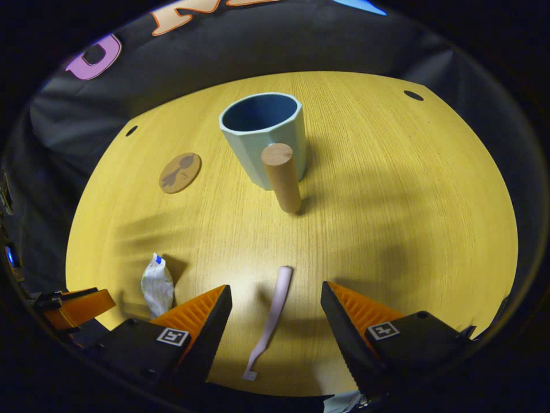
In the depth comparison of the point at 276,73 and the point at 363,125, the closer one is the point at 363,125.
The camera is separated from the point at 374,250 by 16.0 cm.
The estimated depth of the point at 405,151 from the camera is 20.1 cm.
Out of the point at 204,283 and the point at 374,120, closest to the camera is the point at 204,283.
